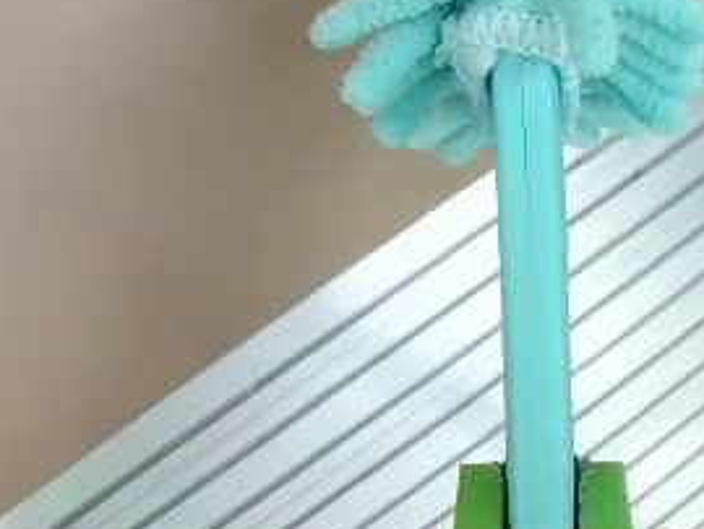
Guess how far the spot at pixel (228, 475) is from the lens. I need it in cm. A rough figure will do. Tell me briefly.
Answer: About 57 centimeters.
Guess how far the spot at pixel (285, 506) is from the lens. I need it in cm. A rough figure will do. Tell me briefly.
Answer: About 58 centimeters.
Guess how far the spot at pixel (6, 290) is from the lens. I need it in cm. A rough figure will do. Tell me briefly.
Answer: About 37 centimeters.
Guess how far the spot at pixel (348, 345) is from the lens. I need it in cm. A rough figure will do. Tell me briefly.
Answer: About 56 centimeters.
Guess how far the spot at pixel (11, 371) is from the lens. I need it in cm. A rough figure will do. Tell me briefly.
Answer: About 38 centimeters.
